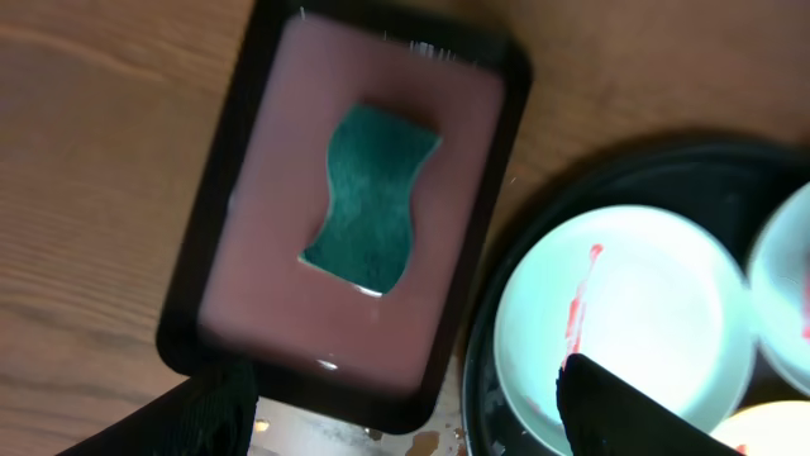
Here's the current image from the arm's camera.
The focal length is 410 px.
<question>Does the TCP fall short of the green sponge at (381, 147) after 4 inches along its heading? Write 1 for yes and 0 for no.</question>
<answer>1</answer>
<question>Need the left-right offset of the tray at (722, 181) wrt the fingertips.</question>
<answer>Something like 9.2 inches to the right.</answer>
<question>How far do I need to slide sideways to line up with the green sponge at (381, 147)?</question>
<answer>From here, 0.7 inches to the left.</answer>
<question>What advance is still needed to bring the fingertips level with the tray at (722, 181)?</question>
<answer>About 8.6 inches, forward only.</answer>
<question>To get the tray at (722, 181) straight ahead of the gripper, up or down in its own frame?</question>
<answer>The gripper should go down.</answer>
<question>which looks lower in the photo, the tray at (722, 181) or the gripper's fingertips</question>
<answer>In the photo, the gripper's fingertips appear lower than the tray at (722, 181).</answer>
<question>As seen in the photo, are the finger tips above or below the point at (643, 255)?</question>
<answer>In the photo, the finger tips are below the point at (643, 255).</answer>
